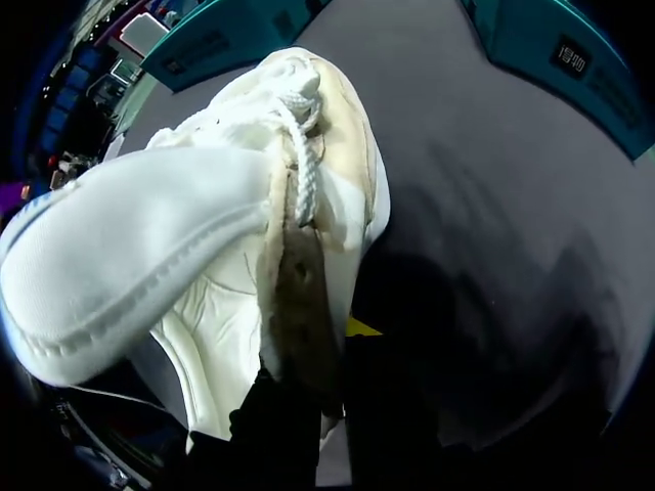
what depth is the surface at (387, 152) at 16.7 centimeters or so.
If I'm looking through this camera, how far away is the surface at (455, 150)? Roughly 15.0 centimeters.
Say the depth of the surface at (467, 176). Roughly 14.5 centimeters.
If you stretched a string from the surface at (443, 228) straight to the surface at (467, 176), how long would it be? About 4.9 centimeters apart.
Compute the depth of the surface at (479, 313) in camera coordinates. Close to 12.6 centimeters.
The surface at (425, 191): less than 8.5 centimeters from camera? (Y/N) N
